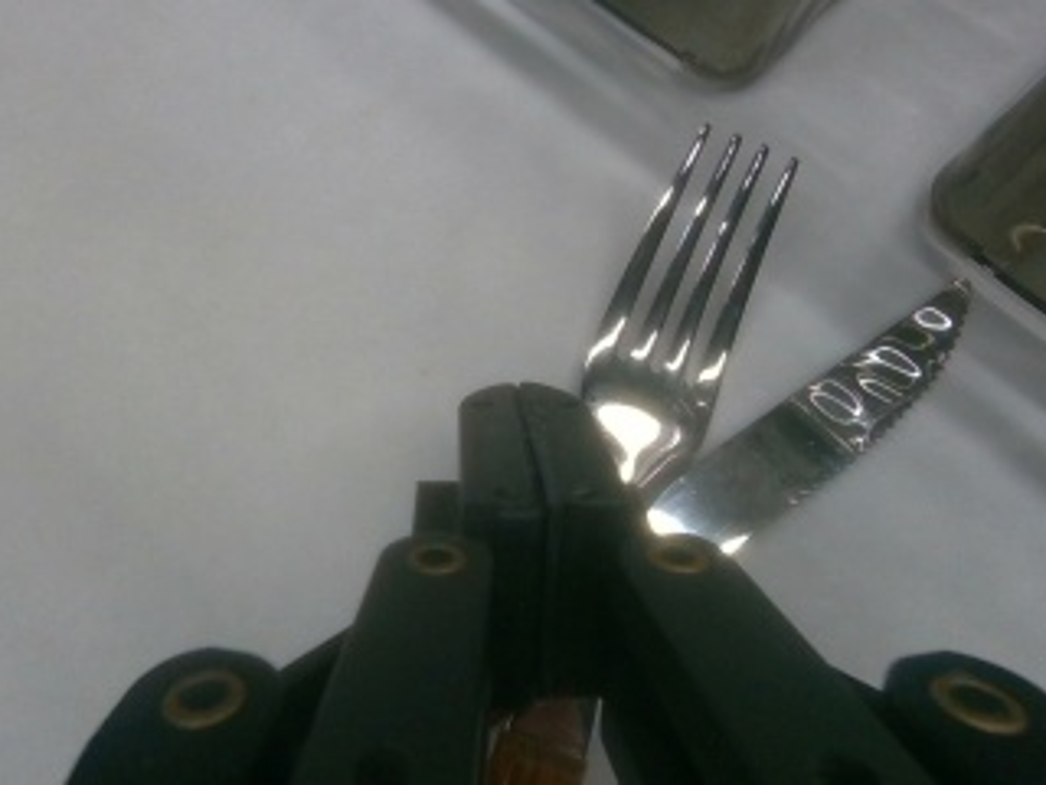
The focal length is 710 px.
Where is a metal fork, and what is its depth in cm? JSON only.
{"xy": [658, 351], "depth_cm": 13.2}
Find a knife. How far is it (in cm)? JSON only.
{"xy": [717, 498], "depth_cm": 12.3}
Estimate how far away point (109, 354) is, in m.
0.141
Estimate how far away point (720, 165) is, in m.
0.142
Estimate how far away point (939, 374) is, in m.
0.128
